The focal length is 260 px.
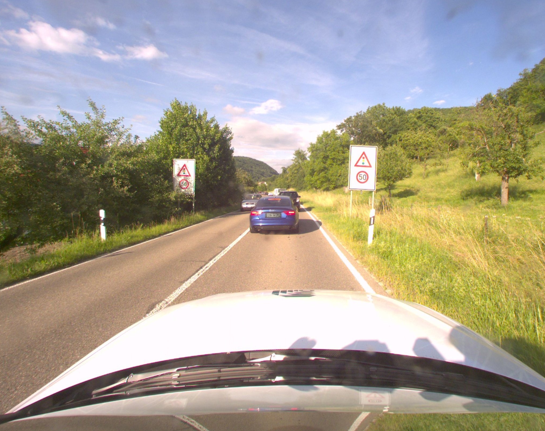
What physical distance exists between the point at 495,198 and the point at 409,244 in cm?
1367

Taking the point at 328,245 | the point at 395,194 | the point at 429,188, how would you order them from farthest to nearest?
the point at 395,194 → the point at 429,188 → the point at 328,245

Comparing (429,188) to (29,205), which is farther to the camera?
(429,188)

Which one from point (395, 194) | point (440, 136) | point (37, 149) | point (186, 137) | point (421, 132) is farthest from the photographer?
point (421, 132)

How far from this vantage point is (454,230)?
286 inches

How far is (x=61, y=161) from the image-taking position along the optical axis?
10338 millimetres

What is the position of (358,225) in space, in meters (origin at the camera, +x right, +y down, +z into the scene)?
(3.26, 0.35, 9.69)

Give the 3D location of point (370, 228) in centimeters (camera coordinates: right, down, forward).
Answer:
(342, 44, 885)

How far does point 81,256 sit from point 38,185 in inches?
197

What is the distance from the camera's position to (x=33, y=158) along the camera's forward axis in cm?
993

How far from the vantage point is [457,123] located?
13.1 metres

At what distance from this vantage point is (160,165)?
17724 millimetres

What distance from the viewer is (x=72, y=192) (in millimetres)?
10359

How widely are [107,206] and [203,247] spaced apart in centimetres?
605

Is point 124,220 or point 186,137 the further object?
point 186,137

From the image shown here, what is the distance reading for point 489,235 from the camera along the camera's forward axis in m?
6.54

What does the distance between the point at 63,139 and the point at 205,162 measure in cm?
807

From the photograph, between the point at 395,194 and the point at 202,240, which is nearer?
the point at 202,240

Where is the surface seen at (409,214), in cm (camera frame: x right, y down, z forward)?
(642, -6, 1178)

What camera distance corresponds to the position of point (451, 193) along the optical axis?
19182 mm

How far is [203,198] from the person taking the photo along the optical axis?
62.8ft

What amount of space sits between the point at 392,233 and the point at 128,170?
1283 centimetres

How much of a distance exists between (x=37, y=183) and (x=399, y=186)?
116 feet
